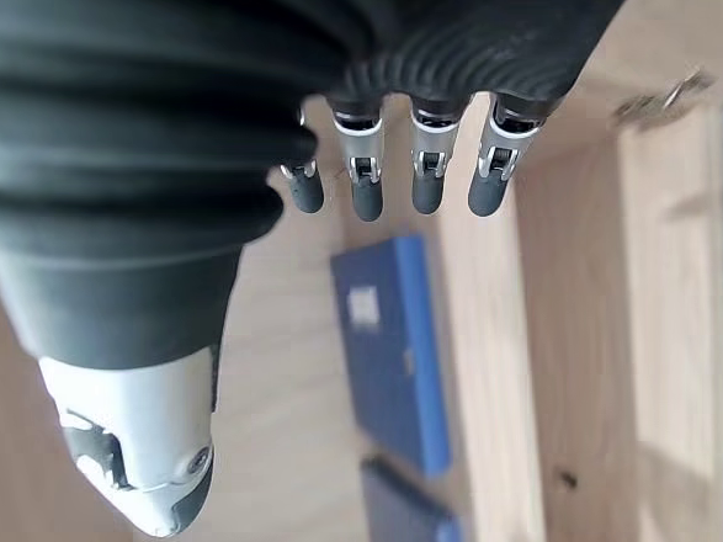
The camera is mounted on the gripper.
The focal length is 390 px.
Operator: what depth is point column 47, row 361 at
Measure in millimeters. Tell me briefly.
Robot: Around 56 millimeters.
Operator: Work out how far point column 708, row 259 is from the camera's viewpoint. Measure in millimeters. Tell me briefly.
Robot: Close to 546 millimeters.
Operator: Given point column 4, row 30 and point column 109, row 392, return the one closer to the camera. Tell me briefly.
Robot: Point column 4, row 30, by the look of it.
Operator: What's the depth of point column 659, row 238 in this frame? Measure in millimeters. Answer in a sentence.
Robot: It's about 591 millimeters away.
Operator: How far from the camera would you say point column 514, row 102 is? Measure in millimeters. Tell me briefly.
Robot: Looks like 120 millimeters.
Operator: What's the camera depth reading for point column 632, row 99? Measure in millimeters. Answer in a sentence.
Robot: The depth is 475 millimeters.
Operator: How far apart, point to point, are point column 514, row 102 and point column 708, row 259? Measure in millimeters. Tell me briefly.
Robot: Around 605 millimeters, point to point.
